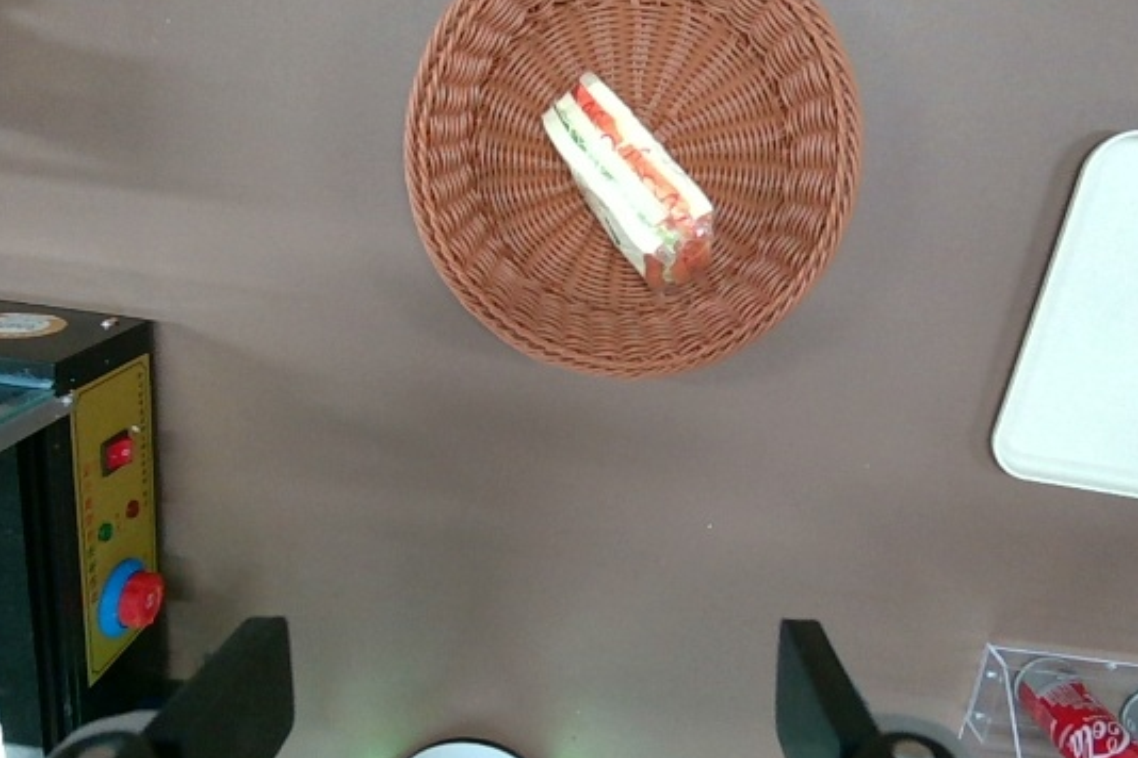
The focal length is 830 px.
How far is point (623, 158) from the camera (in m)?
0.50
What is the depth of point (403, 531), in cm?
67.5
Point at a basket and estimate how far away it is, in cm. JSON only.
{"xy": [493, 252], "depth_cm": 58.4}
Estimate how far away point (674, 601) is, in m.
0.69
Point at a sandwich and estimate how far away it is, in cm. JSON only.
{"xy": [631, 182], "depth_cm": 48.7}
